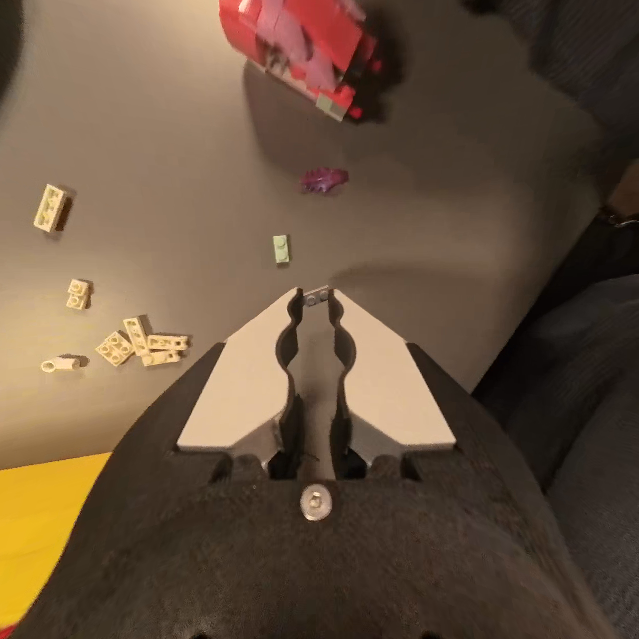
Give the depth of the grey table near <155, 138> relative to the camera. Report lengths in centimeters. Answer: Roughly 15.0 centimeters from the viewpoint.
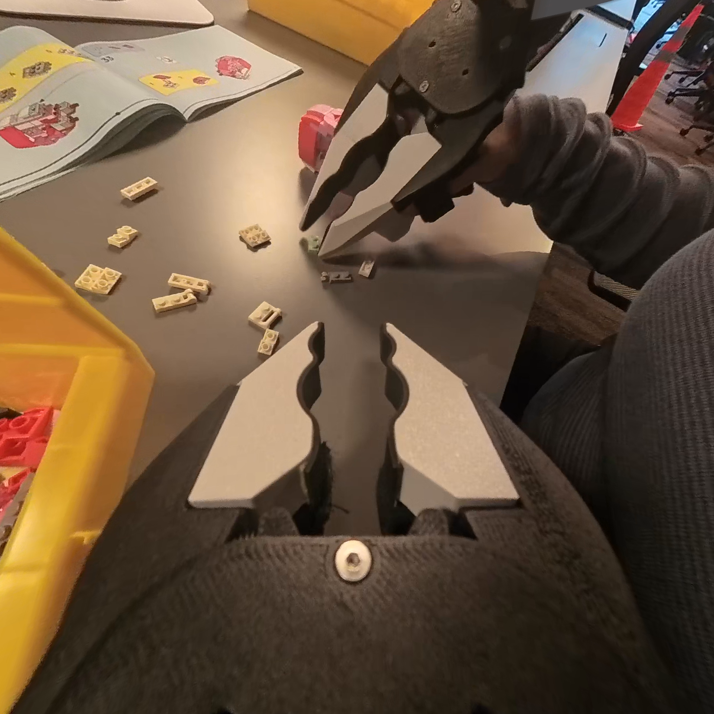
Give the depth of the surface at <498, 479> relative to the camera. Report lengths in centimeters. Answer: Roughly 6.7 centimeters from the viewpoint.
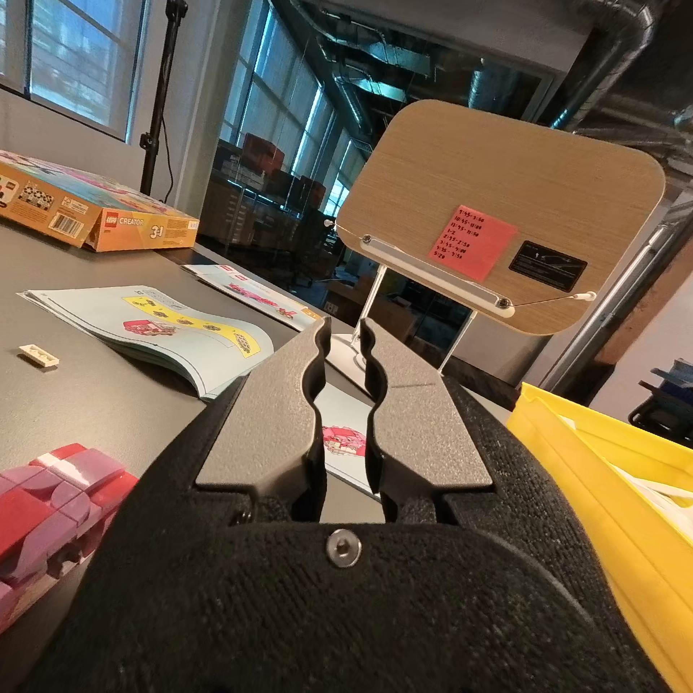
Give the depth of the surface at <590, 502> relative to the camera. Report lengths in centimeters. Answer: Roughly 19.6 centimeters from the viewpoint.
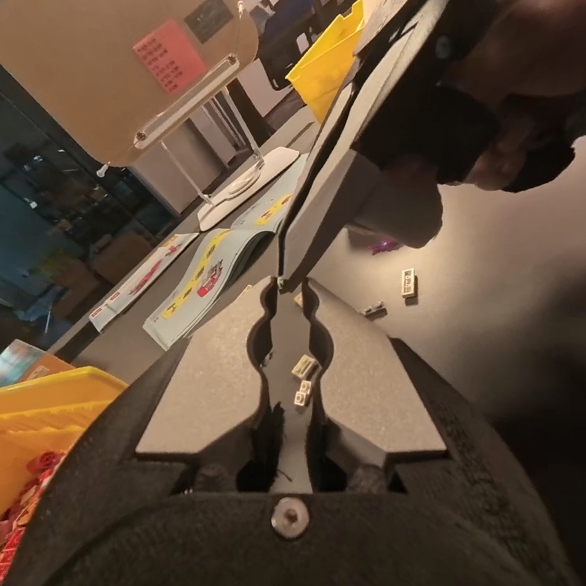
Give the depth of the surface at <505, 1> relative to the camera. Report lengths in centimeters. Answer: Roughly 11.6 centimeters from the viewpoint.
